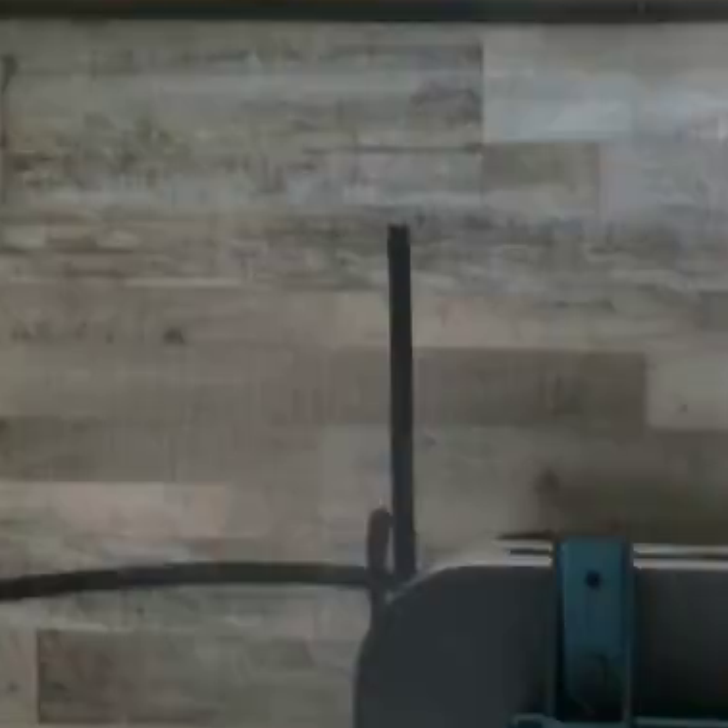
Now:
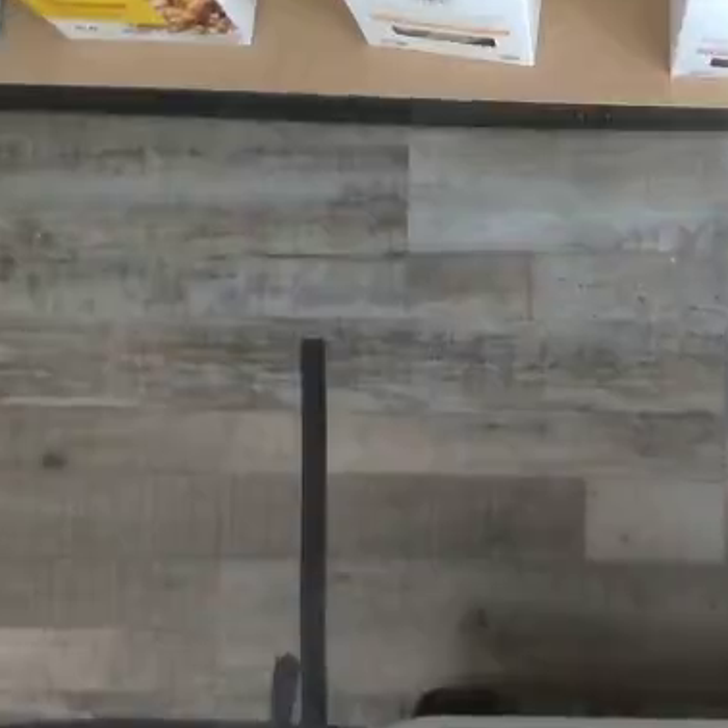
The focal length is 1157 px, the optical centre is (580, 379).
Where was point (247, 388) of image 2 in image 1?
[341, 270]
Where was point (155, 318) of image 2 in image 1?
[258, 208]
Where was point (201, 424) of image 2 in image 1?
[301, 303]
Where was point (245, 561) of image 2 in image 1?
[342, 426]
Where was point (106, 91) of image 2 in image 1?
out of view
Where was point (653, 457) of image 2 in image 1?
[711, 332]
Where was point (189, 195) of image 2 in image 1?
[286, 94]
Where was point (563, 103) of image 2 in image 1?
out of view
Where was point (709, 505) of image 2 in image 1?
out of view
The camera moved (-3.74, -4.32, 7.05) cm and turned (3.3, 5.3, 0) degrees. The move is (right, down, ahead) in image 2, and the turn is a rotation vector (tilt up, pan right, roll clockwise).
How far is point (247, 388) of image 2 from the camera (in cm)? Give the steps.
In image 1: (341, 270)
Lens distortion: small
Corrected for the turn = (341, 270) rotated by (-3.3, -5.3, 0) degrees = (228, 335)
Parallax in y = 335 - 388 = -53 px
Pixels from centre = 335 - 379 = -44 px
Depth = (focal length * move down - pixels from centre * move ahead) / parallax = (1157 * (-4.32) - (-44) * 7.05) / (-53) = (-4998.24 - (-310.2)) / (-53) = -4688.04 / (-53) = 88.5 cm
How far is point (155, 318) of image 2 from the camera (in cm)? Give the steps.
In image 1: (258, 208)
Lens distortion: small
Corrected for the turn = (258, 208) rotated by (-3.3, -5.3, 0) degrees = (142, 271)
Parallax in y = 271 - 318 = -47 px
Pixels from centre = 271 - 379 = -108 px
Depth = (focal length * move down - pixels from centre * move ahead) / parallax = (1157 * (-4.32) - (-108) * 7.05) / (-47) = (-4998.24 - (-761.4)) / (-47) = -4236.84 / (-47) = 90.1 cm
